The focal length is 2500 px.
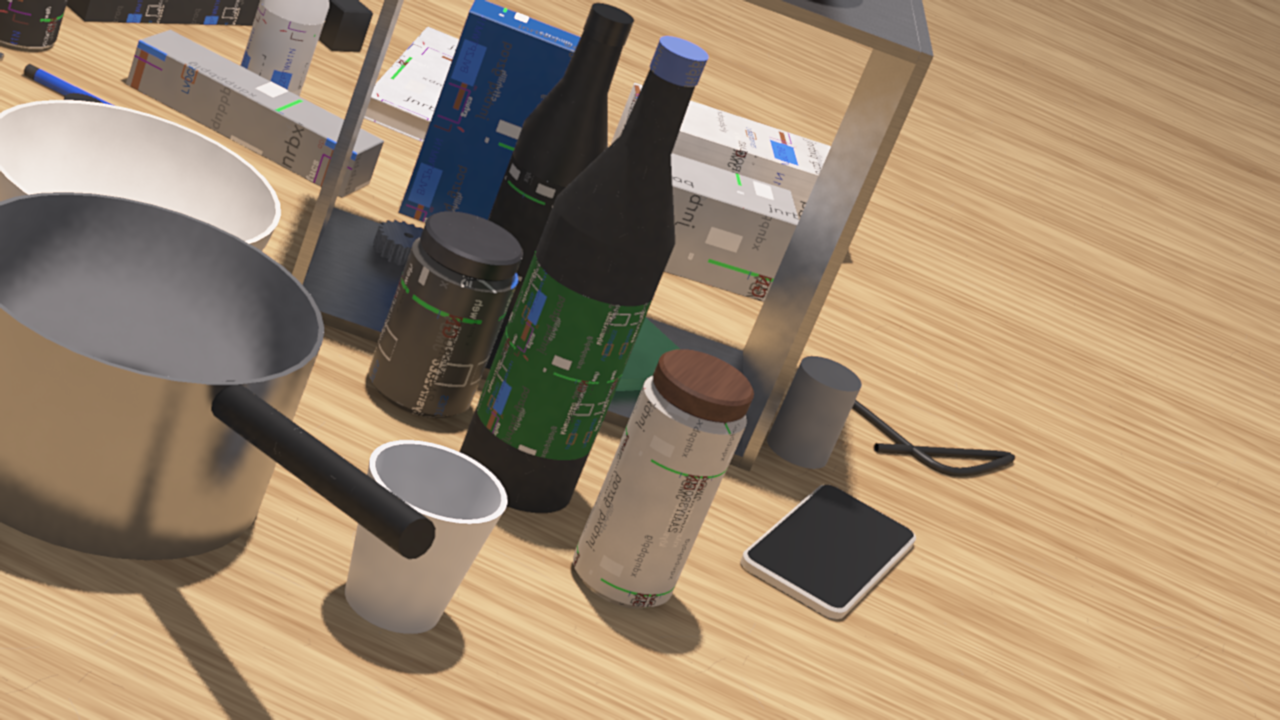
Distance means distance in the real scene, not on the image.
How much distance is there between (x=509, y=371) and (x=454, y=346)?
71 mm

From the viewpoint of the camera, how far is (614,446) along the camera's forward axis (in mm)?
1644

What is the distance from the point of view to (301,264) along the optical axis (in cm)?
162.9

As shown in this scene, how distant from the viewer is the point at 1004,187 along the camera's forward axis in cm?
239.0

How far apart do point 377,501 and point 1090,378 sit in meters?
0.980

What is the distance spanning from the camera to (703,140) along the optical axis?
2.004m

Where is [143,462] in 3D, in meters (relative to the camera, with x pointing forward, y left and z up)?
(1.302, 0.259, -0.053)

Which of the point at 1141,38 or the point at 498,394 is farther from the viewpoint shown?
the point at 1141,38

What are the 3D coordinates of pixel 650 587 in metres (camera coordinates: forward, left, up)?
(1.463, -0.006, -0.133)

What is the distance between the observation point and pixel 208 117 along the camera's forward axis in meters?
1.849

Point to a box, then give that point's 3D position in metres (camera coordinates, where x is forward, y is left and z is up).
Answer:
[484, 109], at (1.802, 0.112, 0.181)

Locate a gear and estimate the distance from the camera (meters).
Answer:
[396, 240], 1.744 meters

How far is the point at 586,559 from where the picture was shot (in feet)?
4.819

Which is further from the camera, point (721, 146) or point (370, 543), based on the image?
point (721, 146)

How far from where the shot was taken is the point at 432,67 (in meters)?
2.069

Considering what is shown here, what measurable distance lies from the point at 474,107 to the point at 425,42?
330mm

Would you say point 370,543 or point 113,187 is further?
point 113,187

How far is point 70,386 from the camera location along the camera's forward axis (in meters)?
1.278

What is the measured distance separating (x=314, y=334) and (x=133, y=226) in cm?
13.9
